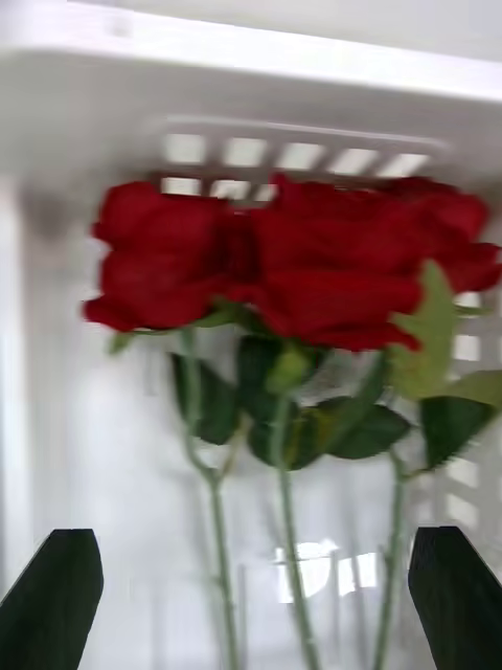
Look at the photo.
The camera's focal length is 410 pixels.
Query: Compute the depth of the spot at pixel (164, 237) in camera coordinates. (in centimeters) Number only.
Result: 17.0
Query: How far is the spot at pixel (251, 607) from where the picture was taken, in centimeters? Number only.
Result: 24.7
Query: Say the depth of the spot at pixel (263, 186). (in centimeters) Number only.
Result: 20.6
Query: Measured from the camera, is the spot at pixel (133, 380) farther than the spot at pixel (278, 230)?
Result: yes
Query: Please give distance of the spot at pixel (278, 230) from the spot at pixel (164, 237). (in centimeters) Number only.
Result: 4.7
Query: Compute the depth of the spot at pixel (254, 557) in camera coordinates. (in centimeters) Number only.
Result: 24.7
